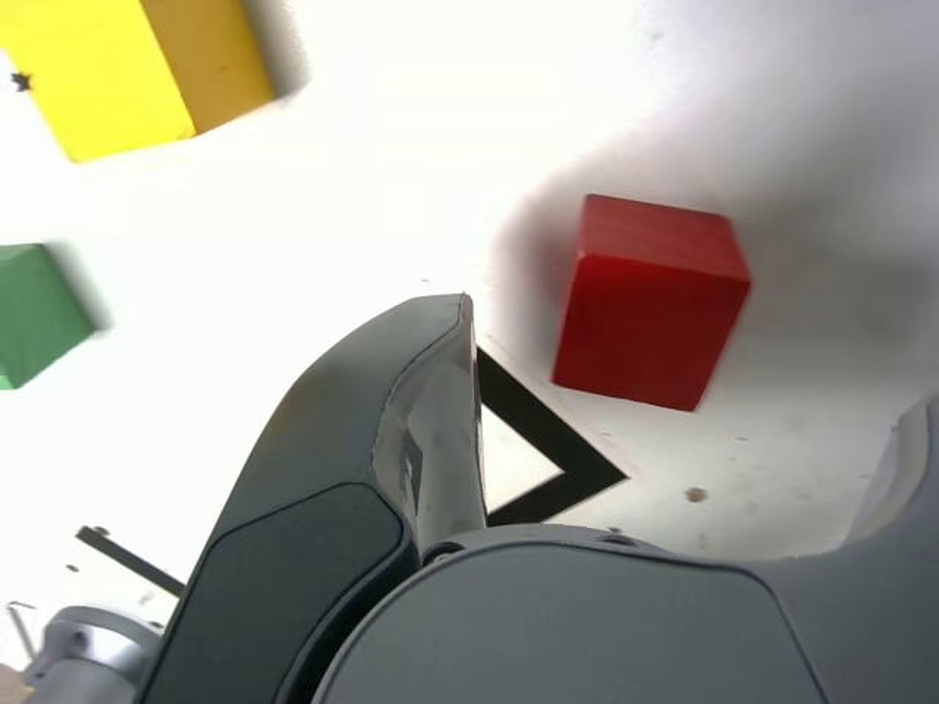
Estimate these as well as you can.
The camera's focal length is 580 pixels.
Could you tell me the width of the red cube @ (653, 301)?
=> That'd be about 0.040 metres.
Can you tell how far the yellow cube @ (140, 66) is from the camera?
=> It's 0.126 metres away.
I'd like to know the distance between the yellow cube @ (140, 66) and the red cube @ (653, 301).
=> About 0.128 metres, straight-line.
